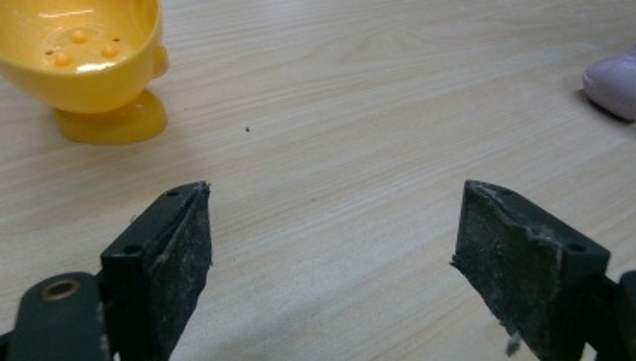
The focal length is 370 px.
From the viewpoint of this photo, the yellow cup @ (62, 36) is 0.19 m away.
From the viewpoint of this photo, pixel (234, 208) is 0.17 m away.
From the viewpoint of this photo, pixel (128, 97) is 0.15 m away.
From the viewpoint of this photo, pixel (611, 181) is 0.22 m away.
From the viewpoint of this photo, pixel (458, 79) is 0.26 m away.
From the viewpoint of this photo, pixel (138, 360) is 0.07 m away.
